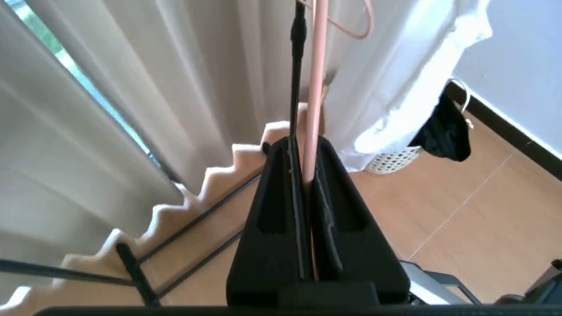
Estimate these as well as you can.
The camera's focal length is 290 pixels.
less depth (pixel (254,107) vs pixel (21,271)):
pixel (21,271)
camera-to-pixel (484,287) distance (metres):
1.12
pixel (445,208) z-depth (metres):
1.27
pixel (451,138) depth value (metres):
1.05
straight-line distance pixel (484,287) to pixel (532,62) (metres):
0.92
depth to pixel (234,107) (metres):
1.11
